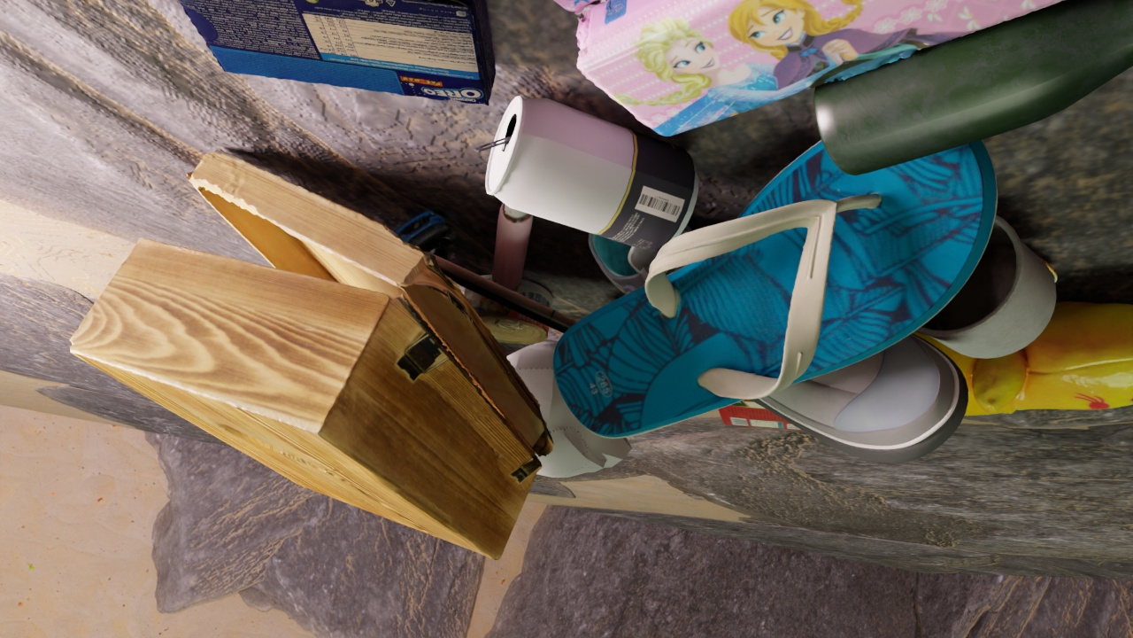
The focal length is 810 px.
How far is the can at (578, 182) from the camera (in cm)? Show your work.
Edges: (485, 146), (693, 208)
Actual span across the line of sight ≈ 12.7 cm
Apparent span = √((693 - 485)² + (208 - 146)²) = 217 px
Depth = focal length × actual span / apparent span = 810 × 12.7 / 217 = 47.4 cm
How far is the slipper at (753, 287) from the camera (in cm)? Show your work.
Edges: (599, 436), (985, 147)
Actual span across the line of sight ≈ 27.8 cm
Apparent span = √((985 - 599)² + (436 - 147)²) = 482 px
Depth = focal length × actual span / apparent span = 810 × 27.8 / 482 = 46.7 cm
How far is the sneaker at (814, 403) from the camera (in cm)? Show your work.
Edges: (603, 274), (967, 391)
Actual span across the line of sight ≈ 25.3 cm
Apparent span = √((967 - 603)² + (391 - 274)²) = 382 px
Depth = focal length × actual span / apparent span = 810 × 25.3 / 382 = 53.6 cm
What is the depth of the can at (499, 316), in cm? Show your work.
Edges: (463, 292), (551, 292)
Actual span across the line of sight ≈ 8.3 cm
Apparent span = 551 - 463 = 88 px
Depth = focal length × actual span / apparent span = 810 × 8.3 / 88 = 76.4 cm
